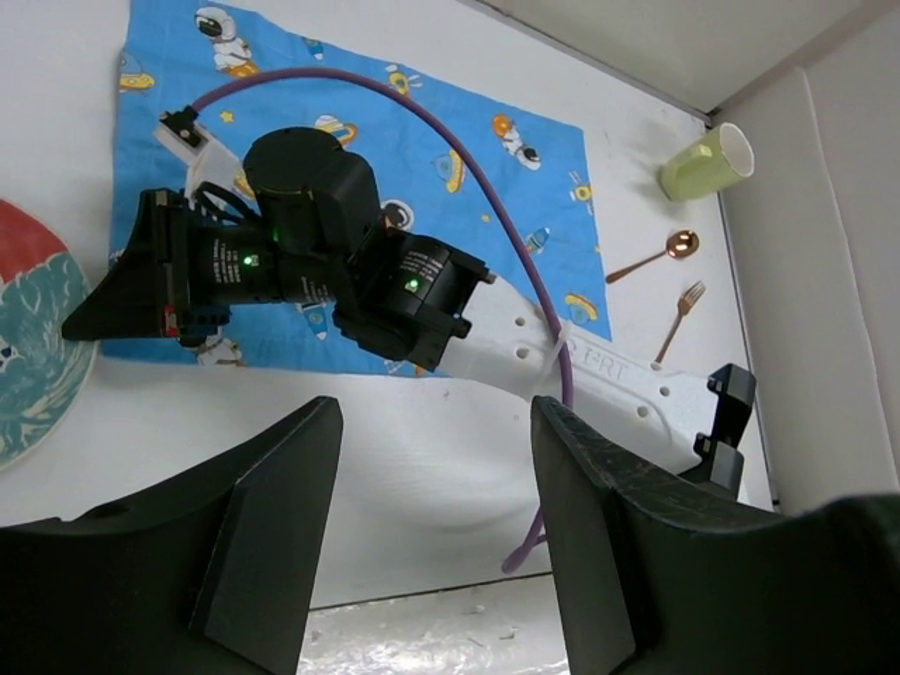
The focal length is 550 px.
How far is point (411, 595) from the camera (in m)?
0.486
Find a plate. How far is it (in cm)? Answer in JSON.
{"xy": [45, 369], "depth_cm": 37.5}
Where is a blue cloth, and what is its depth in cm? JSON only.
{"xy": [186, 48], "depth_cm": 49.3}
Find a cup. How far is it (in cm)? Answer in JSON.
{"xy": [717, 162], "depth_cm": 75.1}
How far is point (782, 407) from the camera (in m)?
0.859
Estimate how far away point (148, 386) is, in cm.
41.5
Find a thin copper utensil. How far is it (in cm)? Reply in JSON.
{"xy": [689, 298], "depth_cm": 81.1}
